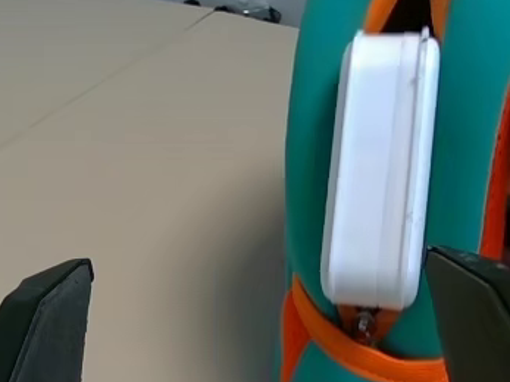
In this photo, which way must the case at pixel 379,168 travel vertically to reach the open bag at pixel 334,15: up or down?
Answer:
up
To get the open bag at pixel 334,15 to the horizontal middle of the wrist-camera image, which way does it need to be moved sideways?
Answer:
left
In which horizontal direction must the case at pixel 379,168 be translated to be centred in the frame?
Answer:
left
Is the case at pixel 379,168 too wide to be grasped by fingers that can open only to 0.6 inches?
Answer:
yes
